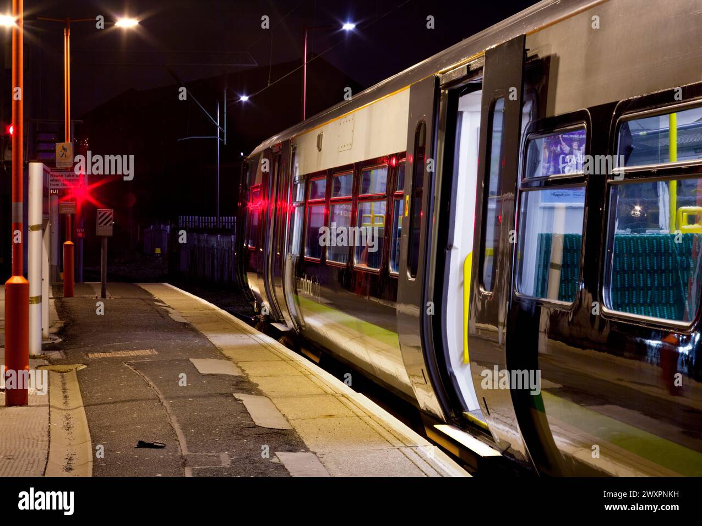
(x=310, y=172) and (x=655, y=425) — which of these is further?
(x=310, y=172)

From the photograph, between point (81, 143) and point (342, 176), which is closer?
point (342, 176)

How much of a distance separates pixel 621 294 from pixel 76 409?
580 cm

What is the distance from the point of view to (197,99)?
185 ft

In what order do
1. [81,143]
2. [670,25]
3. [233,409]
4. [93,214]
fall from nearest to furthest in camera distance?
[670,25] < [233,409] < [81,143] < [93,214]

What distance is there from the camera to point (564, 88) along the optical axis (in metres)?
4.67

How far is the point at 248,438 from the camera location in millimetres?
6767

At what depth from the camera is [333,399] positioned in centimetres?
819

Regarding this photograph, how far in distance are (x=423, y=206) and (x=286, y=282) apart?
5.64m

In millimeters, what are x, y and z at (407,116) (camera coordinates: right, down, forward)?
(506, -1317, 7345)

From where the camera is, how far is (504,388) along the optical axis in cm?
523

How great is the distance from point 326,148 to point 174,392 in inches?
138

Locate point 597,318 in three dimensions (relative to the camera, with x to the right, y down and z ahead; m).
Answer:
(1.27, 0.29, 4.21)

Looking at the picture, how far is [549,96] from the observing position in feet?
15.8

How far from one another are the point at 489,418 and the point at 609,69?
8.28 ft

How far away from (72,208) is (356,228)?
45.6 ft

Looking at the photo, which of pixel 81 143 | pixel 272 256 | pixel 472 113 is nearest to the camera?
pixel 472 113

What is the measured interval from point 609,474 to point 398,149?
13.0ft

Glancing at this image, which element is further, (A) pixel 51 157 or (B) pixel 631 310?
(A) pixel 51 157

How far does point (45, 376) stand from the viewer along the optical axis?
933cm

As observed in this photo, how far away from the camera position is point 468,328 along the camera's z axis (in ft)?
18.8

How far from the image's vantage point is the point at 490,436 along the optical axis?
611cm
